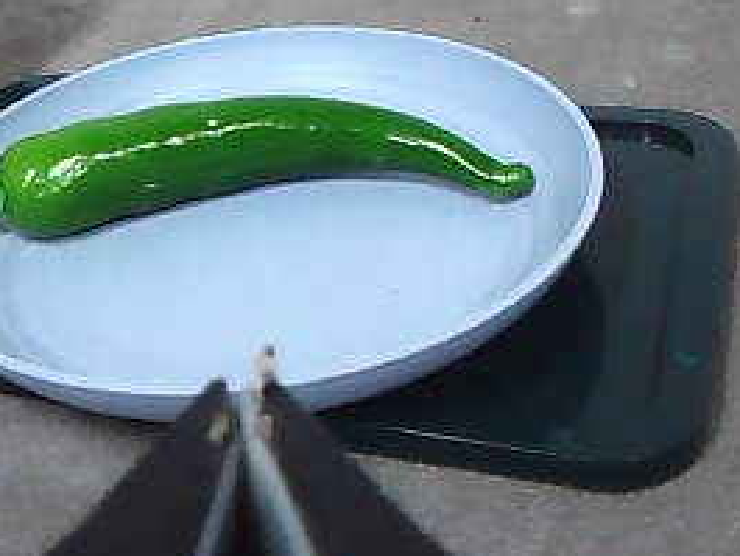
| camera depth of the spot at [654, 470] | 29.1 centimetres |
| the spot at [509, 99] depth (from camera) | 39.0 centimetres |
| the spot at [132, 247] depth estimate | 37.1 centimetres |
| nearest pick (the spot at [23, 183], the spot at [671, 412]) | The spot at [671, 412] |
| closest to lens, the spot at [46, 74] or the spot at [51, 219] | The spot at [51, 219] |
| 3D dist the spot at [509, 99] to the spot at [51, 219] | 14.4 centimetres |
